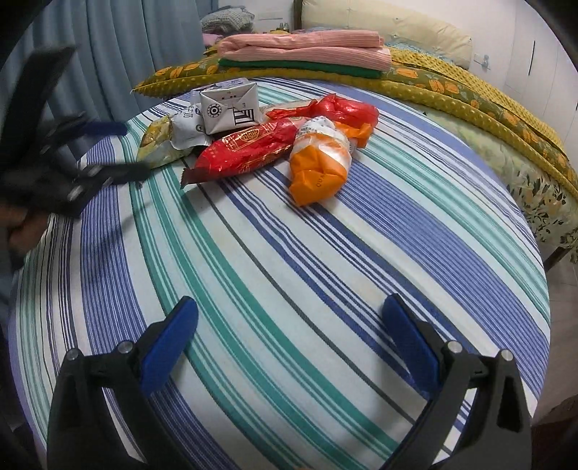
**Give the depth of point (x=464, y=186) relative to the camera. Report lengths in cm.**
Roughly 17.3 cm from the viewpoint.

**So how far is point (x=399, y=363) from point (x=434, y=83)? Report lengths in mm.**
That's roughly 511 mm.

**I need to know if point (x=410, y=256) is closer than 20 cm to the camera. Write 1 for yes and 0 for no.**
1

